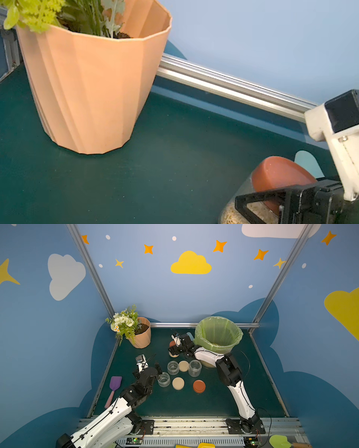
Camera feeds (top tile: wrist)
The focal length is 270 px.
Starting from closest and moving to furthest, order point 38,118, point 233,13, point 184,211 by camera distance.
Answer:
1. point 184,211
2. point 38,118
3. point 233,13

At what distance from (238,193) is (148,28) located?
0.238 metres

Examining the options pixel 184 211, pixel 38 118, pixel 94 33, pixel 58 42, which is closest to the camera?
pixel 58 42

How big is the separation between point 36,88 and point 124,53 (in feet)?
0.396

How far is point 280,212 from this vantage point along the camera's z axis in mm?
255

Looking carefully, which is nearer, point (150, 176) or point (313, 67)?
point (150, 176)

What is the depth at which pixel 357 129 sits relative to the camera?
26.7 centimetres

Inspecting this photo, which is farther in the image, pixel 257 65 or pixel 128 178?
pixel 257 65

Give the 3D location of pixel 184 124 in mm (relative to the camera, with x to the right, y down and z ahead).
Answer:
(5, 26, 504)

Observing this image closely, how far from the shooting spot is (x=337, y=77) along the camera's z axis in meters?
0.532

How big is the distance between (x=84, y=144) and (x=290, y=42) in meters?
0.380

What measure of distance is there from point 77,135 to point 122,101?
0.253 feet

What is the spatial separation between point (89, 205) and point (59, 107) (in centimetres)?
12.1

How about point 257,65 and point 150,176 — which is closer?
point 150,176

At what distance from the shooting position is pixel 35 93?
327 mm

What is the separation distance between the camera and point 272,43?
0.513 meters

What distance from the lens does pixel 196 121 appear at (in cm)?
52.1

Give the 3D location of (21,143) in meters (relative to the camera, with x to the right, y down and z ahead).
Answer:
(-0.231, 0.043, 0.363)

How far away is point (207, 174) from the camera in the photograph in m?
0.423

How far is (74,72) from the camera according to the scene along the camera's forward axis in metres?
0.284

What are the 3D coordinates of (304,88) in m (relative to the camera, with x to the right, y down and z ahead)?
(0.227, -0.034, 0.547)

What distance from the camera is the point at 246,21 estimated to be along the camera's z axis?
498 millimetres

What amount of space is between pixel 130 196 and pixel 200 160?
0.465 feet
